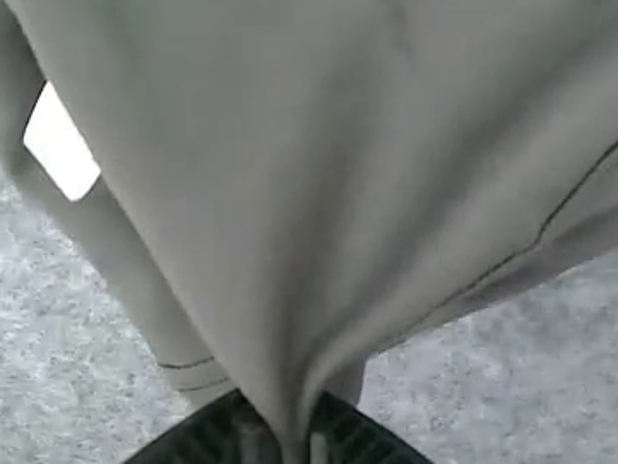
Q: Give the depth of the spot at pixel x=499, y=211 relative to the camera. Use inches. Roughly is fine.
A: about 6 in
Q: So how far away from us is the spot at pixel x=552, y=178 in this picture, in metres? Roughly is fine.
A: about 0.14 m
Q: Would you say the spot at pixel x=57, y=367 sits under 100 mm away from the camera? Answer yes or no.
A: no
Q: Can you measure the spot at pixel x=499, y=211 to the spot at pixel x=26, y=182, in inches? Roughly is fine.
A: about 4 in
